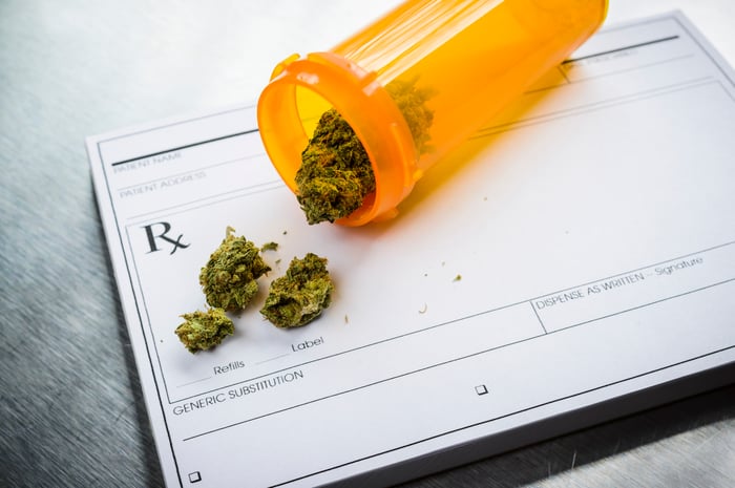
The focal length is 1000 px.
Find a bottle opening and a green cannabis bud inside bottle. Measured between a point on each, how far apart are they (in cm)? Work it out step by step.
Bottle opening: at (355, 107), depth ~ 20.6 cm
Green cannabis bud inside bottle: at (350, 160), depth ~ 21.6 cm
Difference across the image ~ 1.0 cm
Depth difference = 21.6 - 20.6 = 1.0 cm
Total distance = sqrt(difference across the image**2 + depth difference**2) = sqrt(1.0**2 + 1.0**2) = 1.4 cm
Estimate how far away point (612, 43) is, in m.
0.266
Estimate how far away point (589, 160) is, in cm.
24.3
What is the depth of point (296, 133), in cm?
23.0
